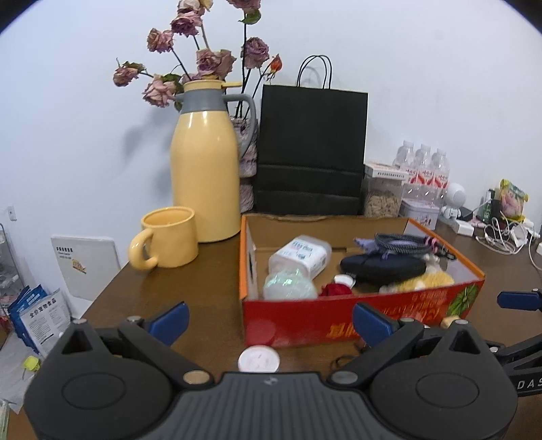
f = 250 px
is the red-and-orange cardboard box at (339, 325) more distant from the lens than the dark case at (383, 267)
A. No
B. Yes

A

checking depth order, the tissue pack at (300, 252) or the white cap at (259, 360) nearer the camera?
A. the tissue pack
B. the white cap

B

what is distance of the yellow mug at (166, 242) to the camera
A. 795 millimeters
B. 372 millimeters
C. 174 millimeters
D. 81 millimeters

B

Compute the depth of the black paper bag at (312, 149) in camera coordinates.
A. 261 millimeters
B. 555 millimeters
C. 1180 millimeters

B

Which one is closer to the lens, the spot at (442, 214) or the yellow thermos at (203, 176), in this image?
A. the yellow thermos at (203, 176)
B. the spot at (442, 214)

A

